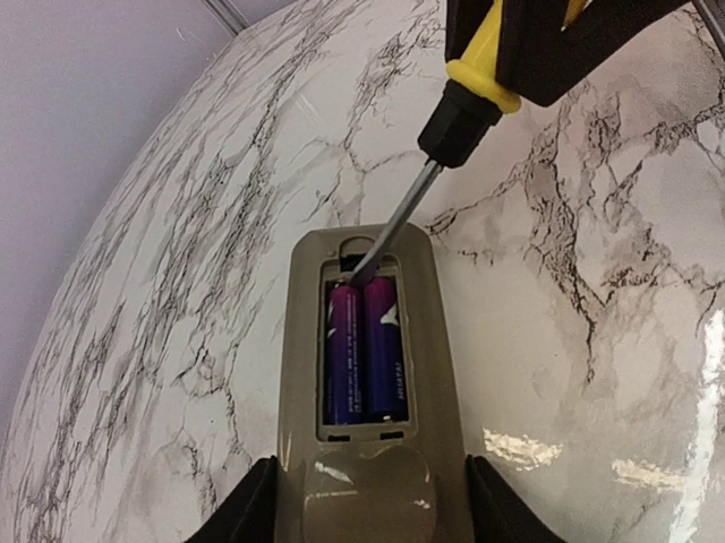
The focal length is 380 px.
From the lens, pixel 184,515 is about 5.4 inches away.
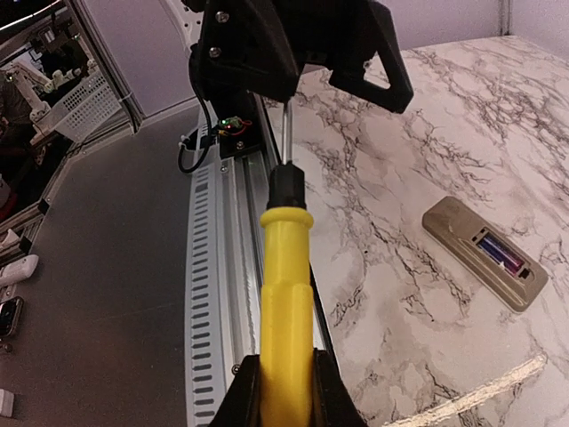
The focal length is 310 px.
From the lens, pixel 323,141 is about 16.2 inches away.
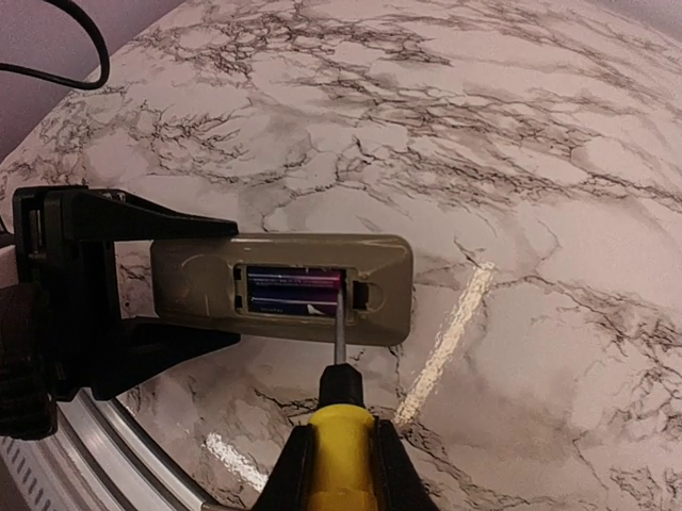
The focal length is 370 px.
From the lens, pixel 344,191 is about 9.8 inches away.
